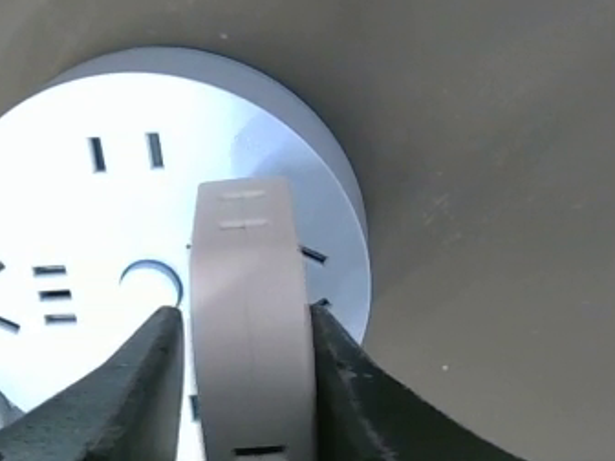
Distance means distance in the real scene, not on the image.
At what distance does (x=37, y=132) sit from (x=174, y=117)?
30mm

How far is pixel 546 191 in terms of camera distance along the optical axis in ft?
0.584

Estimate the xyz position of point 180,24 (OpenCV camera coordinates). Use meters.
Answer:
(-0.030, -0.048, 0.165)

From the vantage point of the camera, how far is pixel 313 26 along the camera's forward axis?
164 millimetres

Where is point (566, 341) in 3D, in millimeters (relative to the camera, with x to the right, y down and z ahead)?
(69, 30, 196)

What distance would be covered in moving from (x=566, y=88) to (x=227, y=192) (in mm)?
89

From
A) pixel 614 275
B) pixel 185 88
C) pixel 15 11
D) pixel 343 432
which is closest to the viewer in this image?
pixel 343 432

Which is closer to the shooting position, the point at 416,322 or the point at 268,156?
the point at 268,156

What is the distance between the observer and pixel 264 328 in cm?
9.8

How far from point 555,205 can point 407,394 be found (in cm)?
9.8

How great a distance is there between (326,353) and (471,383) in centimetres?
10.4

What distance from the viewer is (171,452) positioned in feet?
0.389

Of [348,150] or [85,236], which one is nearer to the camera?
[85,236]

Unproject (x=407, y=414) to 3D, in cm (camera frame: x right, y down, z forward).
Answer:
(1.2, 2.3, 9.0)

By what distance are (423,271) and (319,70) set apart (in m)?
0.059

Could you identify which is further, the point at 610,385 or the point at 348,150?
the point at 610,385

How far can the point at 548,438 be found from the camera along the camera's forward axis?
8.30 inches

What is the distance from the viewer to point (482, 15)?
0.161 m

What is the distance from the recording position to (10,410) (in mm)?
185

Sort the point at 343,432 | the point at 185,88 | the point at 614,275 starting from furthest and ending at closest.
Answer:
the point at 614,275 > the point at 185,88 > the point at 343,432

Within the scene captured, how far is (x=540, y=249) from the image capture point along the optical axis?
18.5 centimetres

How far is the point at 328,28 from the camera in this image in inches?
6.45

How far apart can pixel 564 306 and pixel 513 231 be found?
0.027m
